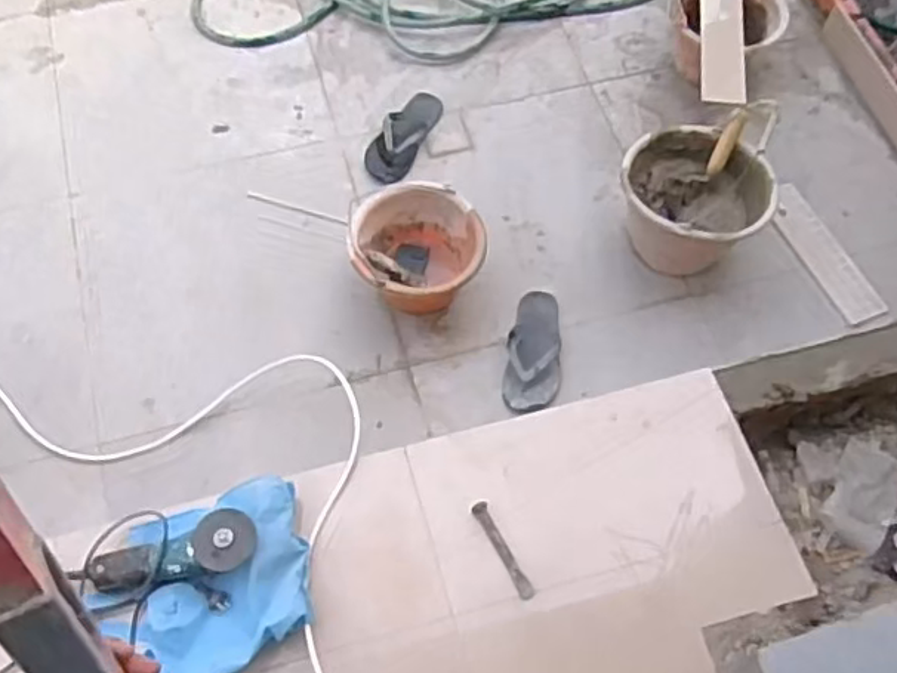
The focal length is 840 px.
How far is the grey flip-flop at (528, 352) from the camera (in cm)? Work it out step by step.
Edge pixels: (538, 289), (528, 413)
Actual span ≈ 23.5 cm
Span in pixels = √((538 - 528)² + (413 - 289)²) = 124 px
Distance = focal length × actual span / span in pixels = 840 × 23.5 / 124 = 159.2 cm
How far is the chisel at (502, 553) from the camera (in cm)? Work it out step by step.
Edge pixels: (476, 501), (529, 599)
Actual span ≈ 17.9 cm
Span in pixels = √((529 - 476)² + (599 - 501)²) = 111 px
Distance = focal length × actual span / span in pixels = 840 × 17.9 / 111 = 135.5 cm
